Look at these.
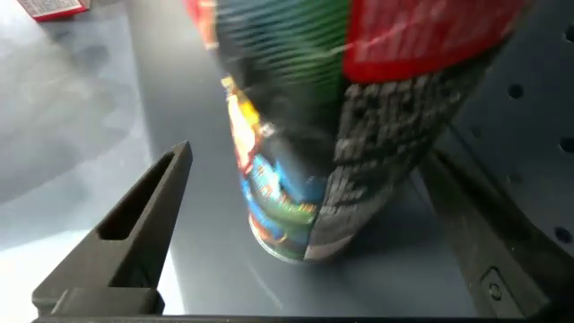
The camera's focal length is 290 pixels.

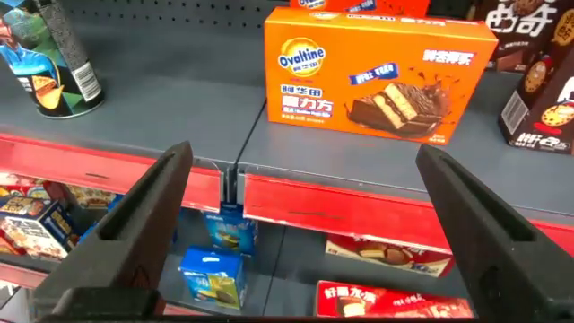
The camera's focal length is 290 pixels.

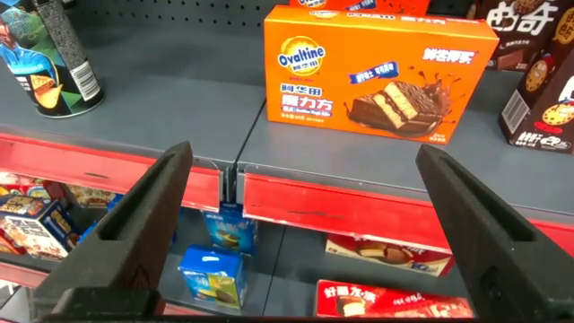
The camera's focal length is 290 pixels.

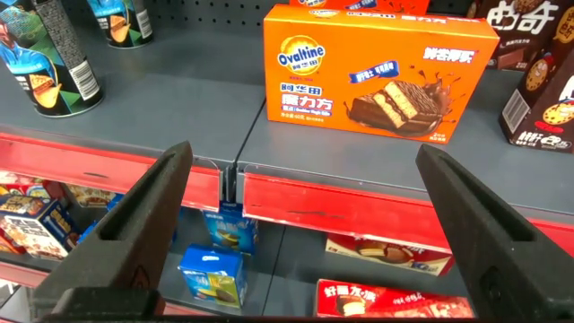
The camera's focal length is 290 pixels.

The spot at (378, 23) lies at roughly 22.1 centimeters from the camera.
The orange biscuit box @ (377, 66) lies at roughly 23.7 centimeters from the camera.
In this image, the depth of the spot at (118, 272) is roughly 6.5 centimeters.
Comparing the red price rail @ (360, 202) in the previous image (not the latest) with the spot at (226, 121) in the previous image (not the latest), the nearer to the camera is the red price rail @ (360, 202) in the previous image (not the latest).
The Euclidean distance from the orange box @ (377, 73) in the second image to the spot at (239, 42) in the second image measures 28.7 centimeters.
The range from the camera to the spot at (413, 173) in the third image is 24.4 centimeters.
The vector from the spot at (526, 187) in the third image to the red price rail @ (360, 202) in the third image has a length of 13.5 centimeters.
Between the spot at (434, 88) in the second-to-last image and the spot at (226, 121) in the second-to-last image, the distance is 19.3 centimeters.
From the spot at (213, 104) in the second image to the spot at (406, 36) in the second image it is 20.4 centimeters.
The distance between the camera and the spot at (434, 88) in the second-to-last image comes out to 23.8 centimeters.
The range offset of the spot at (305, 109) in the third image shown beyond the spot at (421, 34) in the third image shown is 6.5 centimeters.
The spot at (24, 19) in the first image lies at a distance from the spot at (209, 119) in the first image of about 22.3 centimeters.
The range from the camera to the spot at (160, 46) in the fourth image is 44.3 centimeters.
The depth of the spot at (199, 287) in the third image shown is 50.2 centimeters.
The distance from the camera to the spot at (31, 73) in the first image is 25.8 centimeters.
